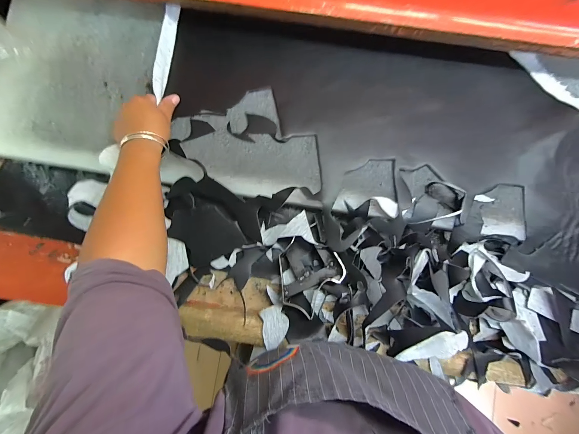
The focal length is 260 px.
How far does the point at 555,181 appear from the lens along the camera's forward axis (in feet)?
1.44

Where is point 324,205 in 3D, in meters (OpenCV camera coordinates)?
(0.060, -0.019, 0.438)

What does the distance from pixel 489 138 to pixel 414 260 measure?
242 millimetres

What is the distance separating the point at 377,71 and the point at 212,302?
50.7 cm

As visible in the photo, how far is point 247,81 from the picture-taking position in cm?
45.9

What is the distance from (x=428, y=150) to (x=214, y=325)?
1.510 feet

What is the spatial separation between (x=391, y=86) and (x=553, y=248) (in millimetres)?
382

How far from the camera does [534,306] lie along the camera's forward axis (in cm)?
43.4

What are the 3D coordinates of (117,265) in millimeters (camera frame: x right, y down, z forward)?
(-181, 51, 273)

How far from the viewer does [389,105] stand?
1.512 feet

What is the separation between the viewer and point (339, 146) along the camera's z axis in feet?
1.48

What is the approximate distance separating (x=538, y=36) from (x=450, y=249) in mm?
341

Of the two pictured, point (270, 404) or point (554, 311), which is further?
point (554, 311)

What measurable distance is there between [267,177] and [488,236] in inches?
15.16

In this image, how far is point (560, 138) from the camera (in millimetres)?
434

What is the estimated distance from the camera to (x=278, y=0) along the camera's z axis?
0.40 meters

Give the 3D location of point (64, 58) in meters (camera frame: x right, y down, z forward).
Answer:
(-0.400, -0.283, 0.462)

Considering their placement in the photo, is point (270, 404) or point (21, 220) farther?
point (21, 220)

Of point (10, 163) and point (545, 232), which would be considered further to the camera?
point (10, 163)

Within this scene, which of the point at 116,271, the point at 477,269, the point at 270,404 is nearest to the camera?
the point at 270,404

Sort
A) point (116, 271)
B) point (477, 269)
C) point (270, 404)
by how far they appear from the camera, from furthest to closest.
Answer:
point (477, 269) > point (116, 271) > point (270, 404)

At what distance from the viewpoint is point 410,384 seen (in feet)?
0.84

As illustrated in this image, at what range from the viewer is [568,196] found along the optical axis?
43.6cm
